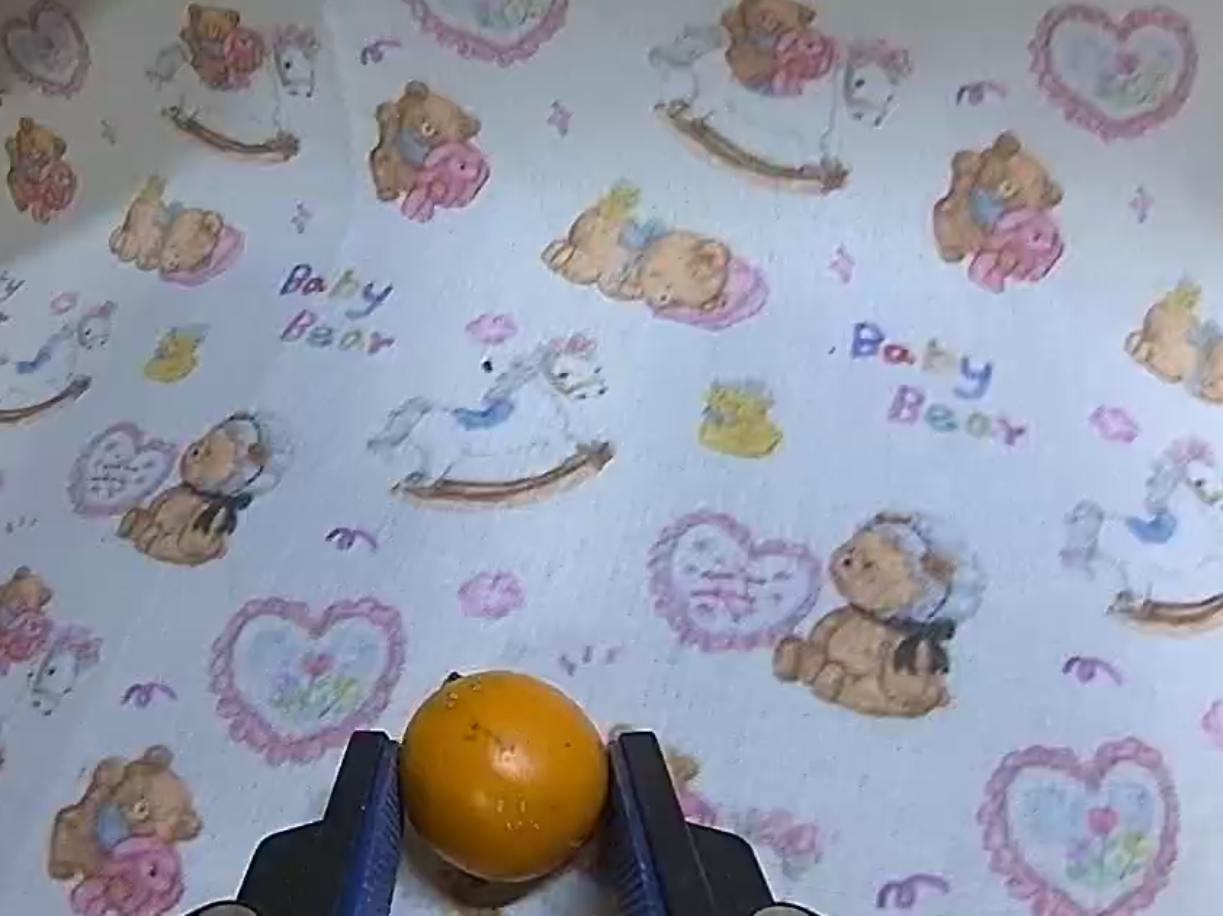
Q: How far from the camera would you say the small orange fruit at 500,764 is?
A: 112 millimeters.
Q: What does the small orange fruit at 500,764 measure across?
A: 29 millimeters.
